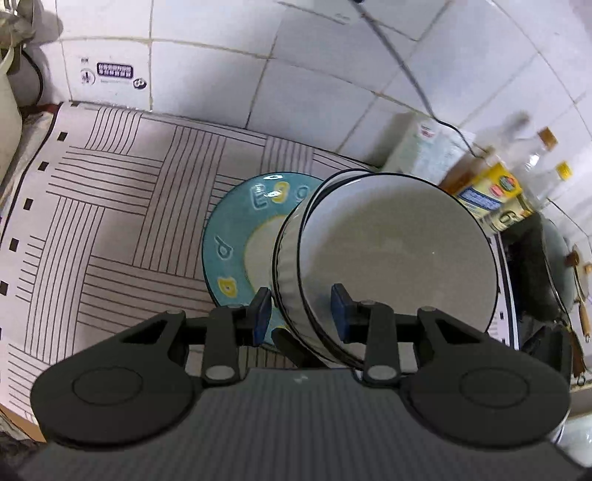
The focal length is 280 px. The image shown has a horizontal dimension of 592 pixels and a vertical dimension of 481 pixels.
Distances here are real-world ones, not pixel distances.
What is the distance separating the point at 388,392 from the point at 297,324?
80 mm

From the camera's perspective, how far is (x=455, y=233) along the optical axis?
0.535ft

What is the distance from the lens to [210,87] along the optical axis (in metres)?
0.32

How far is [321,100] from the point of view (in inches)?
13.47

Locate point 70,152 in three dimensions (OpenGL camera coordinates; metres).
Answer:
(-0.309, 0.105, -0.267)

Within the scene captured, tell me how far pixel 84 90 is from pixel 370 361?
461 mm

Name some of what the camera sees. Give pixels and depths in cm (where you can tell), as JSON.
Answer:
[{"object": "striped mat", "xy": [111, 207], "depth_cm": 27.0}, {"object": "dark wok", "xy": [544, 270]}]

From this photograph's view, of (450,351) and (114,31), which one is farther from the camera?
(114,31)

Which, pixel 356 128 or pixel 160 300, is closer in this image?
pixel 160 300

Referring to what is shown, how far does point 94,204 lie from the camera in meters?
0.26

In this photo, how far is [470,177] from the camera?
426 millimetres

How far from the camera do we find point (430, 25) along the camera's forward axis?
224 millimetres

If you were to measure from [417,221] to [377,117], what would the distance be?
9.92 inches

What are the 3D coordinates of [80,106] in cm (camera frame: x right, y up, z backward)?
(-33.0, 18.6, -28.6)

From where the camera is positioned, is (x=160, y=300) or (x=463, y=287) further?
(x=160, y=300)

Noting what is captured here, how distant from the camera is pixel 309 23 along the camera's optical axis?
24.1cm

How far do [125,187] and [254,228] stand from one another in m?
0.17

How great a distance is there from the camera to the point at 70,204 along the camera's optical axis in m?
0.25
